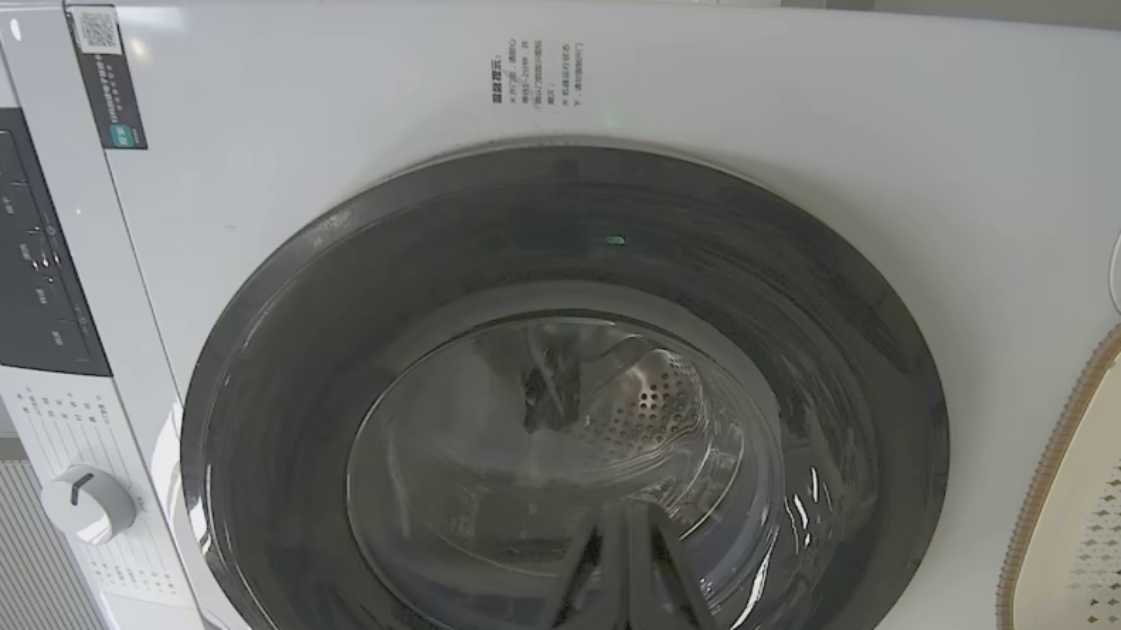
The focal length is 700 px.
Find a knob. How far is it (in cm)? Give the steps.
Location: (87, 503)
Edge pixels: (64, 472), (112, 537)
Span in the image = √((112 − 64)² + (537 − 472)²) = 81 px
Actual span ≈ 5.0 cm
Depth = focal length × actual span ÷ span in the image = 700 × 5.0 ÷ 81 = 43.2 cm
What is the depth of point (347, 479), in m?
0.434
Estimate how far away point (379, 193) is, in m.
0.321
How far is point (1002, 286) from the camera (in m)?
0.398
